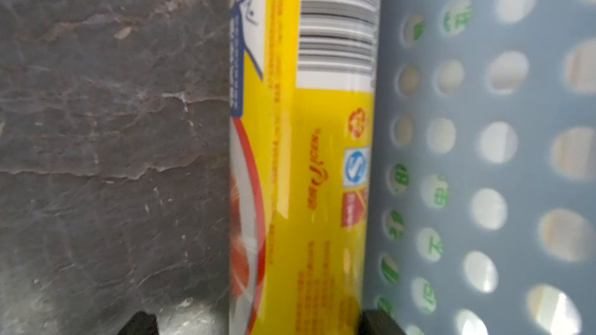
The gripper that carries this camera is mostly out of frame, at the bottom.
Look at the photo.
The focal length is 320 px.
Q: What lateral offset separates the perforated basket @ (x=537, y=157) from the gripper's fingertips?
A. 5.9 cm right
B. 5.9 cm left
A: A
